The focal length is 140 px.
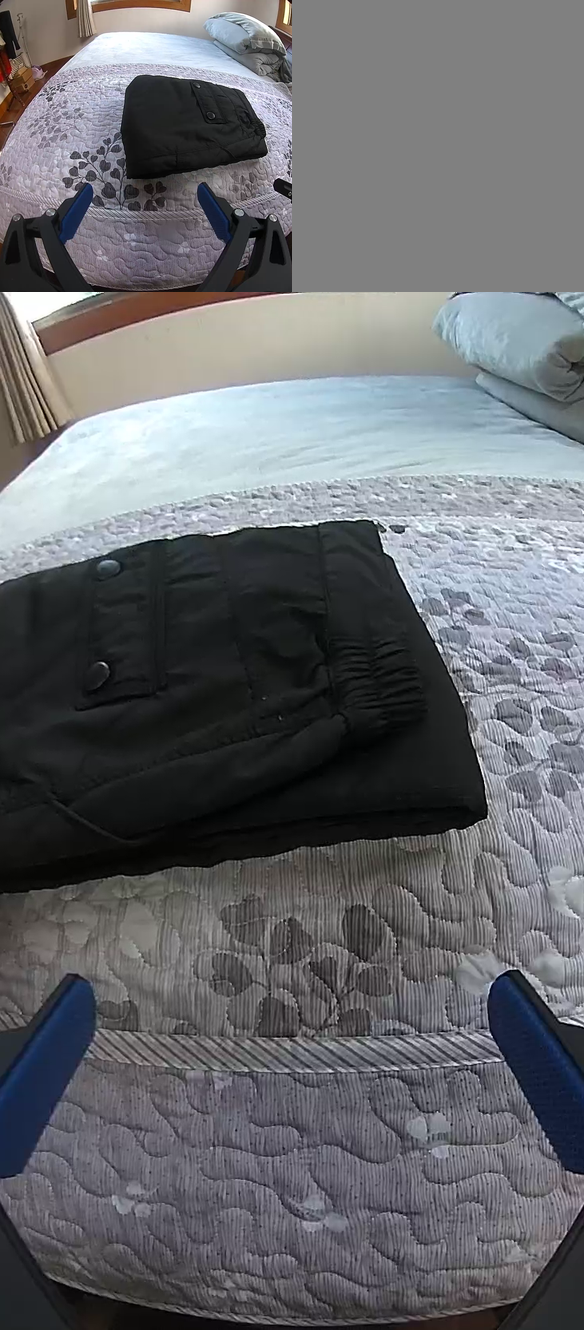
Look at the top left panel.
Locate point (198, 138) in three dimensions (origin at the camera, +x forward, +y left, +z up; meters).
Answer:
(0.210, -0.085, 0.013)

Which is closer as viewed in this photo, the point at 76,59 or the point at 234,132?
the point at 234,132

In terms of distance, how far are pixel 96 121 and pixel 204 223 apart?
319mm

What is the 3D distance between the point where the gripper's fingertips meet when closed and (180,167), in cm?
7.8

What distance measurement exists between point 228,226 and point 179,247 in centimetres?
16.1

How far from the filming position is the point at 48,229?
0.167 ft

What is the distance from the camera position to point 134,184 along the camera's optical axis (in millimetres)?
232

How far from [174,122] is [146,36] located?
1.141 m

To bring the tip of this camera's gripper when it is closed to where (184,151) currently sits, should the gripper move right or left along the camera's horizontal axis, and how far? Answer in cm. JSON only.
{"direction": "right", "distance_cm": 5.7}

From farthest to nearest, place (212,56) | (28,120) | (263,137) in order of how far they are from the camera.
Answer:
(212,56)
(28,120)
(263,137)

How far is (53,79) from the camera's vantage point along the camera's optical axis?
0.504 m

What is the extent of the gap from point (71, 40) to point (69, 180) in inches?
85.51

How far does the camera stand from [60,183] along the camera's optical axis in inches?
8.66

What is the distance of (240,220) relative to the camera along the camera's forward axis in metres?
0.060

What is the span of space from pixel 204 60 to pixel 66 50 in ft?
6.608

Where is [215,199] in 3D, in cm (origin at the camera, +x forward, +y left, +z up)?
(8.5, -5.0, -3.9)

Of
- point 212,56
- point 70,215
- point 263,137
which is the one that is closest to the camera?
point 70,215

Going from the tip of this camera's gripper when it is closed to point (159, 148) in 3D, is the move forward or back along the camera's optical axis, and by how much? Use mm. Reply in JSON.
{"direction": "forward", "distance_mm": 64}

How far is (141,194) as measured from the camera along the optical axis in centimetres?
22.5

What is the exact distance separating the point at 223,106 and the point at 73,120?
0.360 metres

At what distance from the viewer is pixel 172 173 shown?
215 mm

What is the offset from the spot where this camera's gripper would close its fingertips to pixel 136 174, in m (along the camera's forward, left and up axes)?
(0.071, 0.013, -0.006)

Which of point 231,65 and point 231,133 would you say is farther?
point 231,65

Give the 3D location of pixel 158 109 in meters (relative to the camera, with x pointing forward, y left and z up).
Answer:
(0.237, -0.022, 0.065)

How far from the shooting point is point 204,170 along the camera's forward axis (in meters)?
0.249

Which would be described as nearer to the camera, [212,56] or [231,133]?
[231,133]

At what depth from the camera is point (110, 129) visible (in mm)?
304
